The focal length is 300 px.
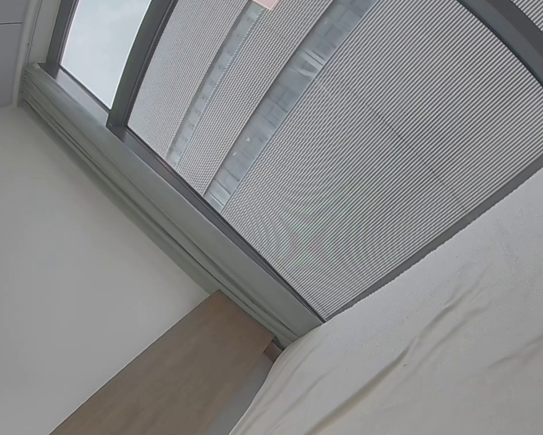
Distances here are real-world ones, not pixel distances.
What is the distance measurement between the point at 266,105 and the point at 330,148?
0.34 m

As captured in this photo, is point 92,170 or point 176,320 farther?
point 92,170

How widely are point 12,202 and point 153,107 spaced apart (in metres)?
0.88

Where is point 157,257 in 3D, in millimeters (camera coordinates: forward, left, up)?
(1548, 618, -195)

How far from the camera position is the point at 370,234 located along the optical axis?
122.6 cm

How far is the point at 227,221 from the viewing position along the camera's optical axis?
156.5 cm

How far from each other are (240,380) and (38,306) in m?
0.93

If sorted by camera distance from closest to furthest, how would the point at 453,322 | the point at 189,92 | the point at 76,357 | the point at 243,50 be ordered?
the point at 453,322, the point at 76,357, the point at 243,50, the point at 189,92

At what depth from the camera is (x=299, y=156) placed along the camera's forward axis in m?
1.30

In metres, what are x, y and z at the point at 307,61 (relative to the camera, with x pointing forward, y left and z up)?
(1.180, -0.141, 0.625)

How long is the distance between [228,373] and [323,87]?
1.24 metres

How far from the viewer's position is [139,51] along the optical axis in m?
1.45

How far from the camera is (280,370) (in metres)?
1.16

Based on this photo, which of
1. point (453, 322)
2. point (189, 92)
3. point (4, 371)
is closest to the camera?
point (453, 322)

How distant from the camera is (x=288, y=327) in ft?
4.49

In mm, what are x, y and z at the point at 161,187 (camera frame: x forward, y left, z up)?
(1448, 535, 163)

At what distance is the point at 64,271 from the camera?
1.17 metres

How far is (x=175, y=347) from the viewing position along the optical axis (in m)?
1.14

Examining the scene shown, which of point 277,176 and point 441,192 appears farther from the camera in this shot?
point 277,176

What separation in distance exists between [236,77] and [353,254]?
93.2 cm

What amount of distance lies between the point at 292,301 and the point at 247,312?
0.840 feet

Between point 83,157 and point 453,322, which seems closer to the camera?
point 453,322

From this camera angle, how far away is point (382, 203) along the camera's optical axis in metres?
1.18
